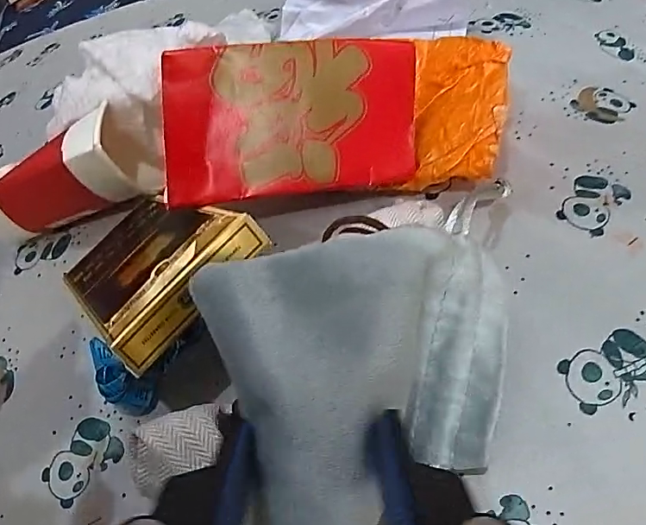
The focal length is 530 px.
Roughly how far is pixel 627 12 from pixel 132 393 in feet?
1.226

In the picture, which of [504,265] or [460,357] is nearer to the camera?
[460,357]

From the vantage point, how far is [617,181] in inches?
7.91

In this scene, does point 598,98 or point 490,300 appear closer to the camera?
point 490,300

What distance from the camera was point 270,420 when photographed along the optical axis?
119 millimetres

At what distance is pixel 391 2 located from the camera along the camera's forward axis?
262 millimetres

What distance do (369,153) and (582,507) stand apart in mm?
136

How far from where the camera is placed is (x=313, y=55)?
173 mm

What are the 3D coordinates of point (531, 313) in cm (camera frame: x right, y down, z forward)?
(7.1, 1.7, 17.1)

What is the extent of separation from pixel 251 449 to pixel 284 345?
0.99 inches

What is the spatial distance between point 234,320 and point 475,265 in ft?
0.223

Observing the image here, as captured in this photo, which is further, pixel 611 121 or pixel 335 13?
pixel 335 13

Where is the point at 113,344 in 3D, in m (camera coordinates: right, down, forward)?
(-0.058, 0.022, 0.138)

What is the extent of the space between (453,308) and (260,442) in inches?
2.42

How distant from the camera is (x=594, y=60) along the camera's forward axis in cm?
26.0

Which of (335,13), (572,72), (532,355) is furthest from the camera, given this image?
(335,13)

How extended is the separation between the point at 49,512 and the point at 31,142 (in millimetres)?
249

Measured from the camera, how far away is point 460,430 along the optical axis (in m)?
0.140

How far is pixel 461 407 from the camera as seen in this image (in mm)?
141

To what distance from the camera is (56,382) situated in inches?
7.44

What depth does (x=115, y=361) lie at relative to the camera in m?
0.162

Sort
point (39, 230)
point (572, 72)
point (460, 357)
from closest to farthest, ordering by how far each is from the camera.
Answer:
point (460, 357)
point (39, 230)
point (572, 72)

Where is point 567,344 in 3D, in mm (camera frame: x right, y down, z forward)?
(81, 26, 162)
